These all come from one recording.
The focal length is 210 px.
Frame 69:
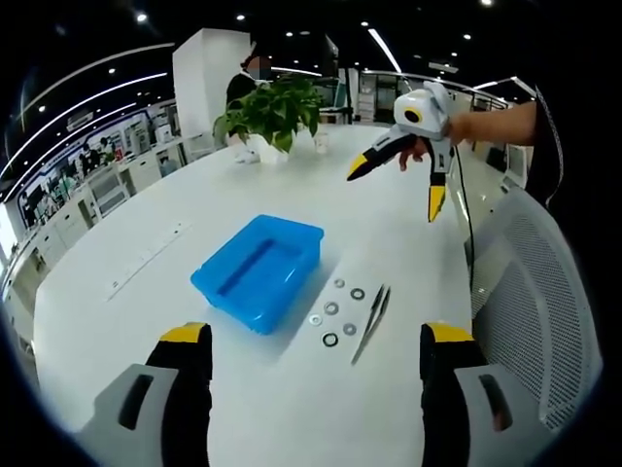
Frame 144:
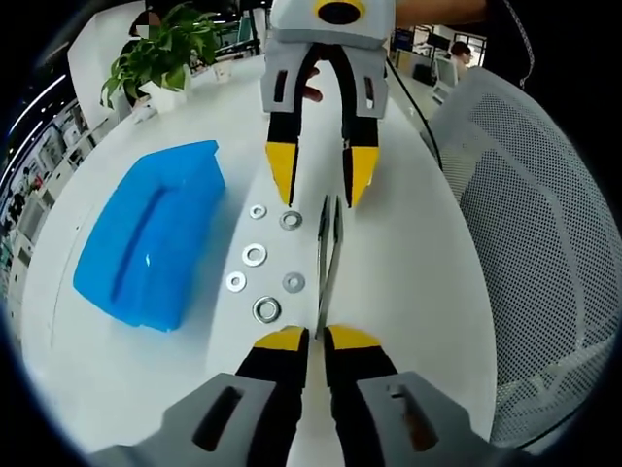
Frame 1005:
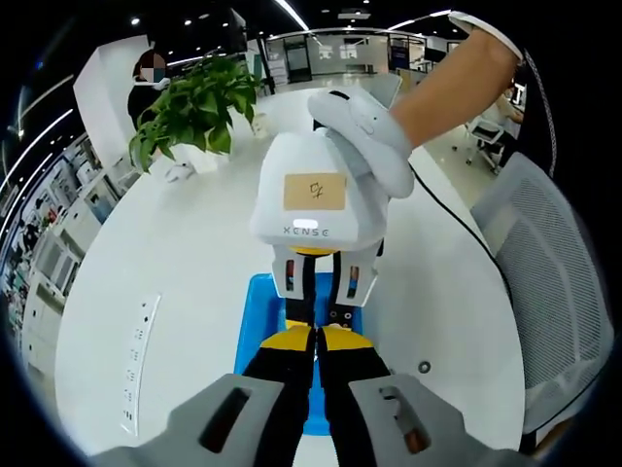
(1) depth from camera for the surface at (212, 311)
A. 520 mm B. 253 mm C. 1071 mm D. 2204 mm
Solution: B. 253 mm
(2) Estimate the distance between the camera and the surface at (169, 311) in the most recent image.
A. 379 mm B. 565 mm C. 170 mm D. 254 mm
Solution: D. 254 mm
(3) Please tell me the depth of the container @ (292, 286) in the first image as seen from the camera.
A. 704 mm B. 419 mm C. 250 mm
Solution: C. 250 mm
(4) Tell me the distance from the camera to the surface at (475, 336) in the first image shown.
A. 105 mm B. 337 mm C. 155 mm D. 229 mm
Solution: D. 229 mm
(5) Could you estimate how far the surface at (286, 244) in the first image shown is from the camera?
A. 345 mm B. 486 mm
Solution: A. 345 mm
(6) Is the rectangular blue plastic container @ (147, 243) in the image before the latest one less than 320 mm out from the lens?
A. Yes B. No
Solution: A. Yes
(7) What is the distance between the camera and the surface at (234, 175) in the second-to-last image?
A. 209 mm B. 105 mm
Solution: A. 209 mm
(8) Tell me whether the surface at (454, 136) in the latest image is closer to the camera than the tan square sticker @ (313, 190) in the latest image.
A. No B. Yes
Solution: A. No
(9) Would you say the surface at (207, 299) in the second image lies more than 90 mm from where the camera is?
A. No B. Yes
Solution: B. Yes
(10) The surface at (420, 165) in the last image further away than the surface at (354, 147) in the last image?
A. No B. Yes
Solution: B. Yes
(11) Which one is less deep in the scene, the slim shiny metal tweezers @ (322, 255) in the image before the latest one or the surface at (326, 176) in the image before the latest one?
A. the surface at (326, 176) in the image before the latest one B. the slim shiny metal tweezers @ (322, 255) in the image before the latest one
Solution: B. the slim shiny metal tweezers @ (322, 255) in the image before the latest one
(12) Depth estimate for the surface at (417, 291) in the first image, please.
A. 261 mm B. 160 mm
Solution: A. 261 mm
